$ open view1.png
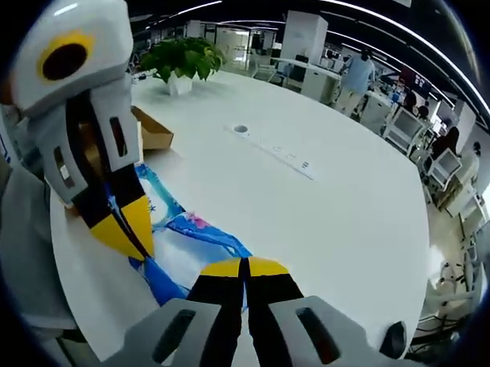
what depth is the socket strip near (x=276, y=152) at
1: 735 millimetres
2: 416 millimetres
2
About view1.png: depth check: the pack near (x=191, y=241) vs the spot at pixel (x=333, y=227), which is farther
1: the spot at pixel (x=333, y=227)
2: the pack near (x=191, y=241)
1
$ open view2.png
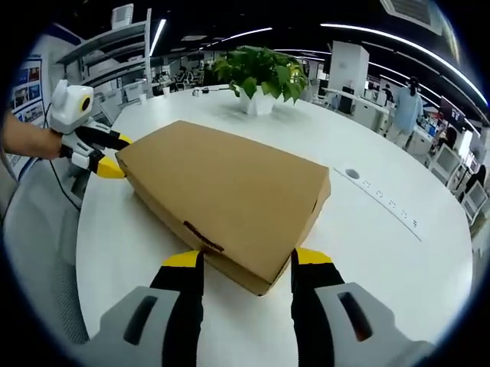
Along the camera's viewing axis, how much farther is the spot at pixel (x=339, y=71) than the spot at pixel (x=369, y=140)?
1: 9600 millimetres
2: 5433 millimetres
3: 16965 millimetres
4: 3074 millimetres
4
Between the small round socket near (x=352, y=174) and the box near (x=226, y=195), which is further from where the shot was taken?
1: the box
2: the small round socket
2
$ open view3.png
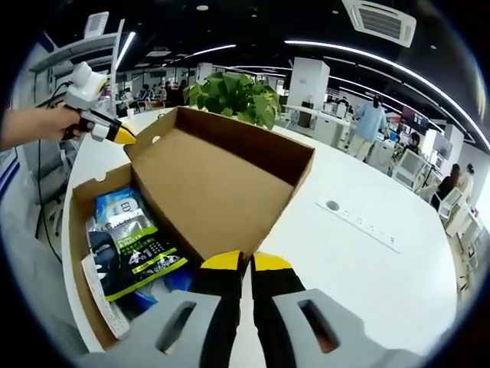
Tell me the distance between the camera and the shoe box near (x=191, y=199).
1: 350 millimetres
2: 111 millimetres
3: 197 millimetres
3
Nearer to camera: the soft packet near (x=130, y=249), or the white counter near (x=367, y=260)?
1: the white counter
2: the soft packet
2
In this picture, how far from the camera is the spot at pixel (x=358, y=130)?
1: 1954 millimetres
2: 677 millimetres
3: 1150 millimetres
1
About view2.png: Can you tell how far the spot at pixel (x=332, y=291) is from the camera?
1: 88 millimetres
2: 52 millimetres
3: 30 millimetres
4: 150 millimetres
2
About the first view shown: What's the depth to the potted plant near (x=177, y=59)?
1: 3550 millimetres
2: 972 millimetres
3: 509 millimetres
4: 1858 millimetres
3
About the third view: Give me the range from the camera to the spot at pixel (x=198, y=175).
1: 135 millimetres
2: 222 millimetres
2
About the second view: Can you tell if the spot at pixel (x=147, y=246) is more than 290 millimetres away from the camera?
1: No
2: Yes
1
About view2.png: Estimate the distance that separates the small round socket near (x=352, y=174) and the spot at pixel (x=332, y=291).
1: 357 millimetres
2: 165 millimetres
1
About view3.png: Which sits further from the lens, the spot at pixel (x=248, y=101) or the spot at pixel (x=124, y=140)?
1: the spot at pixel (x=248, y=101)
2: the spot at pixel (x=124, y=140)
1
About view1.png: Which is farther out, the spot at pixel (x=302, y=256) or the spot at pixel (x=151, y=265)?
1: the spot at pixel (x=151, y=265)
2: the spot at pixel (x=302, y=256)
2
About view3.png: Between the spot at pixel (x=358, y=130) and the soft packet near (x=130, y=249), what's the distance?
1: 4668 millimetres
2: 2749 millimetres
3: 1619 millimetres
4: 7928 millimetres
2
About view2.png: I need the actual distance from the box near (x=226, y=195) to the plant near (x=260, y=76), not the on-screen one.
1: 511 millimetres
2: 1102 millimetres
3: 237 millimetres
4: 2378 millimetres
1
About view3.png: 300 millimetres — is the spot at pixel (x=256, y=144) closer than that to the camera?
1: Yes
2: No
1
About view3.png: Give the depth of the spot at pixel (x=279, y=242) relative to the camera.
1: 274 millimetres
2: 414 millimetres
1
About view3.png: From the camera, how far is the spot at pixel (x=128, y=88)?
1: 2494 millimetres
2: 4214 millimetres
2
